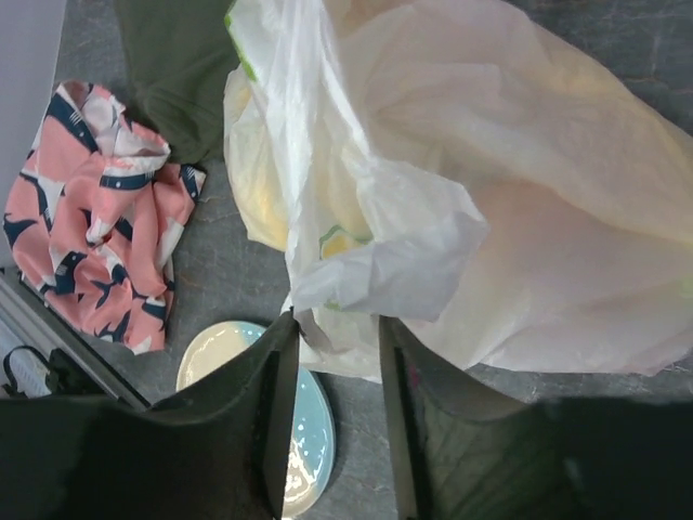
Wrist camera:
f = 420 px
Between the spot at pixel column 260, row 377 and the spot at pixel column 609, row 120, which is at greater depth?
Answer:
the spot at pixel column 609, row 120
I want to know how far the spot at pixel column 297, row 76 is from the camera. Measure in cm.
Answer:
16.1 cm
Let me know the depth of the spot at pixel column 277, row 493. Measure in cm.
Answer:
10.4 cm
